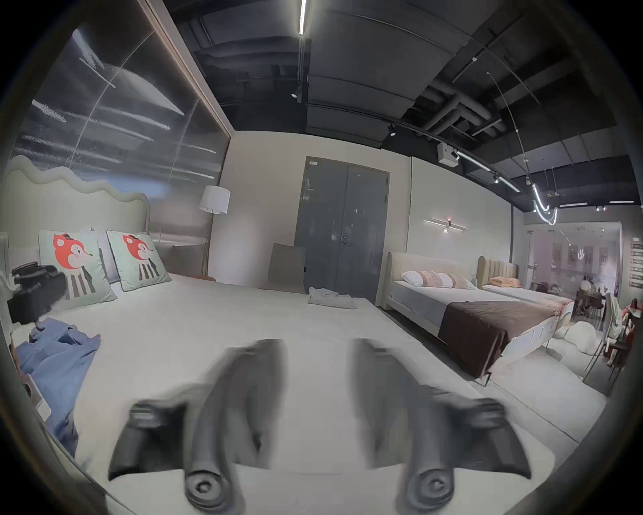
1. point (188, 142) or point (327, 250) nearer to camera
point (188, 142)
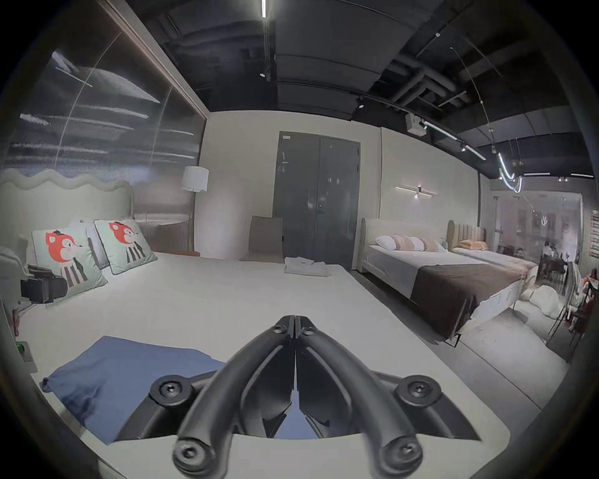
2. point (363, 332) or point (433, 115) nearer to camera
point (363, 332)
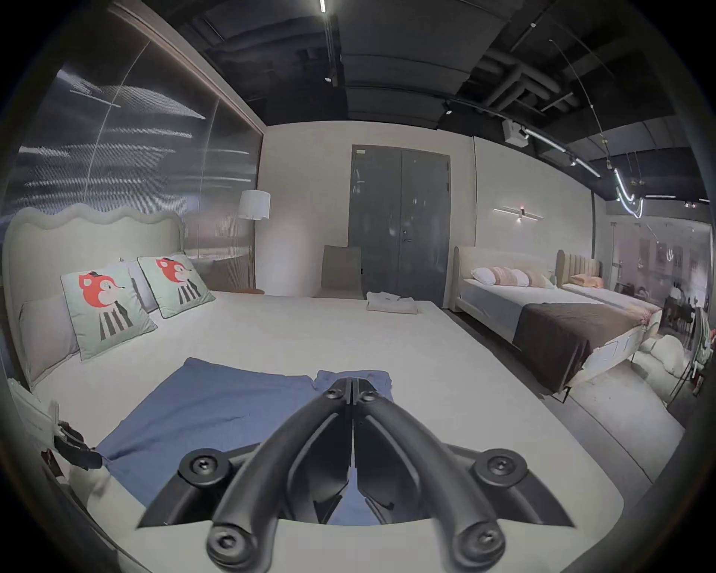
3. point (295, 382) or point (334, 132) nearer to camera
point (295, 382)
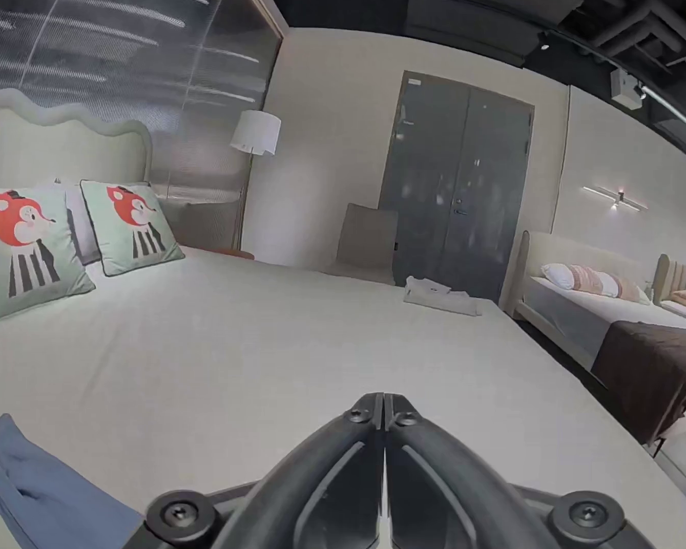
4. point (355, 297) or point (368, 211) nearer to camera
point (355, 297)
